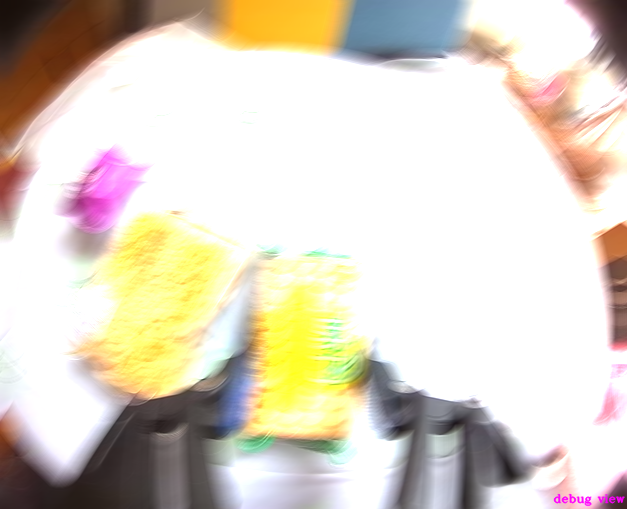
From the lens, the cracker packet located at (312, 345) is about 0.10 meters away.
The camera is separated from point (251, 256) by 0.13 meters.
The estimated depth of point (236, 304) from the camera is 0.12 meters.
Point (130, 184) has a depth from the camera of 0.13 meters.
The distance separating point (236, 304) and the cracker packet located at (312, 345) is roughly 0.05 meters.
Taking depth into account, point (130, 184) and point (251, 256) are 0.11 meters apart.
